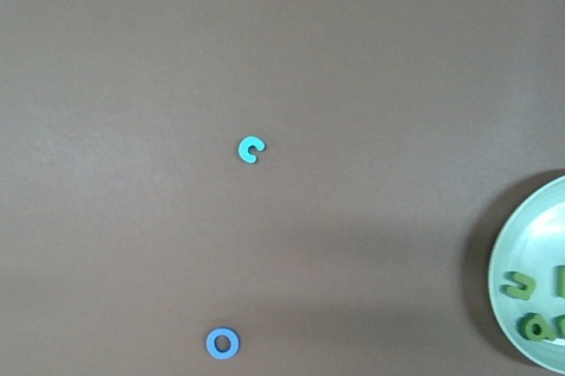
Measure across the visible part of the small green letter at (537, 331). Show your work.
Actual size ≈ 2.9 cm
Opposite edges: (524, 317), (545, 339)
Apparent size = √((545 − 524)² + (339 − 317)²) = 30 px
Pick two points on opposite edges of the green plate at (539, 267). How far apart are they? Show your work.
Actual size ≈ 16.5 cm
Opposite edges: (539, 189), (539, 363)
Apparent size = 363 − 189 = 174 px
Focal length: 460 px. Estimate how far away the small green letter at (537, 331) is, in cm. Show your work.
Distance = focal length × actual size / apparent size = 460 × 2.9 / 30 = 44.5 cm
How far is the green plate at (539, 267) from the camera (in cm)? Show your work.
Distance = focal length × actual size / apparent size = 460 × 16.5 / 174 = 43.6 cm
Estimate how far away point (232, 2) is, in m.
0.435
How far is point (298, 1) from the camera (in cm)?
43.1
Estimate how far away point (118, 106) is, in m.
0.451
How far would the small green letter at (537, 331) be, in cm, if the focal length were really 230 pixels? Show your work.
Distance = focal length × actual size / apparent size = 230 × 2.9 / 30 = 22.2 cm
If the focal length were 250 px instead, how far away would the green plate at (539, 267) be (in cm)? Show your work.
Distance = focal length × actual size / apparent size = 250 × 16.5 / 174 = 23.7 cm
